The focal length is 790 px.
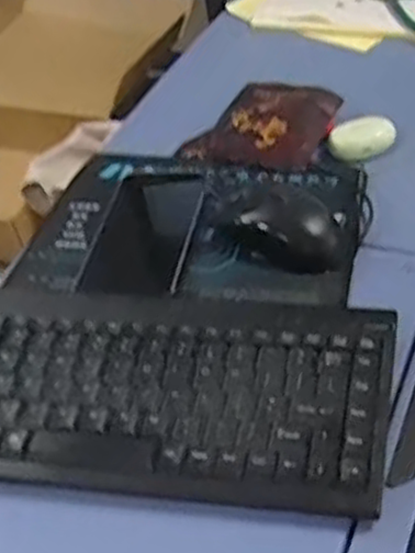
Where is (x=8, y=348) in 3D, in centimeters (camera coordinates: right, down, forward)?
(-12.7, 4.7, 51.7)

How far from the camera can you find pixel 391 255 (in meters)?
0.58

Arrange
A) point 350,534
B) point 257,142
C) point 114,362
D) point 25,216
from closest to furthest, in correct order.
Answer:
1. point 350,534
2. point 114,362
3. point 257,142
4. point 25,216

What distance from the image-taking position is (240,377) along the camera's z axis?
0.47m

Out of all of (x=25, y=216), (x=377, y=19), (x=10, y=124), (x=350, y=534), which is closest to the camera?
(x=350, y=534)

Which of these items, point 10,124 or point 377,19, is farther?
point 10,124

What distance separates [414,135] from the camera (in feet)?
2.39

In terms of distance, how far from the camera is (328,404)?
448 mm

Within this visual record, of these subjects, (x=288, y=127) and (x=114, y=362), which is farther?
(x=288, y=127)

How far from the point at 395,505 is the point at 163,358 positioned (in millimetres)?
168

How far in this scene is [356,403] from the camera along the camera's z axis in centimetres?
44.5

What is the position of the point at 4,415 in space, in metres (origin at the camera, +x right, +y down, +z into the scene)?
(-0.120, 0.084, 0.481)

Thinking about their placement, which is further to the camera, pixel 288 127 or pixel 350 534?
pixel 288 127

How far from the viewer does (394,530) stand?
406 mm

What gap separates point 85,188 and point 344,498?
1.246 ft

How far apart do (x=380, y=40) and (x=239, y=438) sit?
53.8 cm

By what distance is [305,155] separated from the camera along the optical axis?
2.272 ft

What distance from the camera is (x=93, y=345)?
509 millimetres

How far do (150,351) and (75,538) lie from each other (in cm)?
12.3

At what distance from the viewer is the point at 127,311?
536 millimetres

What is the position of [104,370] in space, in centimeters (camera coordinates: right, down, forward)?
(-6.3, 5.9, 49.3)

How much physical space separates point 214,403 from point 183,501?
6.2 cm

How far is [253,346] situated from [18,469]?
0.15 m
